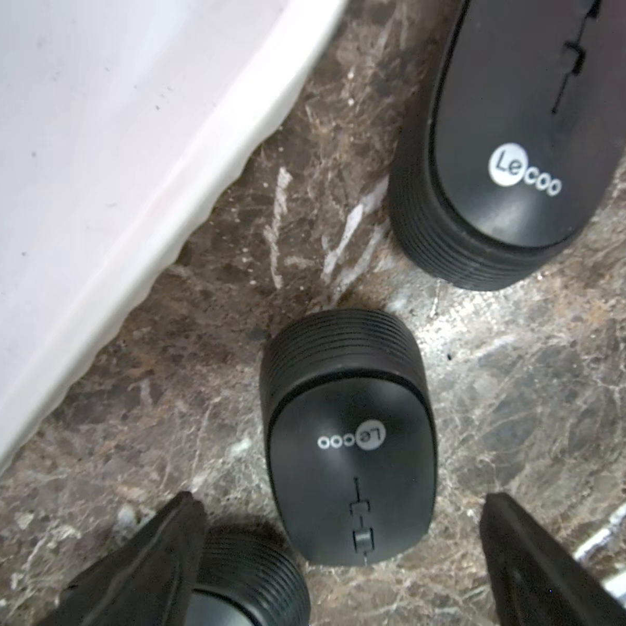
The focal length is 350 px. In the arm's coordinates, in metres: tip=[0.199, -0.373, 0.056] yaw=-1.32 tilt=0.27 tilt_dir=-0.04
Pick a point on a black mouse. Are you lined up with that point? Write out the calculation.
Black mouse: pixel (348, 418)
Going straight down, the gripper lands at: (339, 476)
Error right in the picture ≈ 0.003 m
Error up in the picture ≈ 0.019 m
Picture right, in the arm's axes = (cos(yaw), sin(yaw)) = (cos(-1.32), sin(-1.32)) = (0.248, -0.969)
Picture up, in the arm's axes = (-sin(yaw), cos(yaw)) = (0.969, 0.248)
Move = error right × picture right + error up × picture up = 0.003 × (0.248, -0.969) + 0.019 × (0.969, 0.248) = (0.019, 0.002) m
New position = tip + move = (0.199, -0.373) + (0.019, 0.002) = (0.218, -0.371) m
Length of the move = √(0.019² + 0.002²) = 0.019 m
Lined up (within 0.02 m)? 0.019 < 0.02, so yes
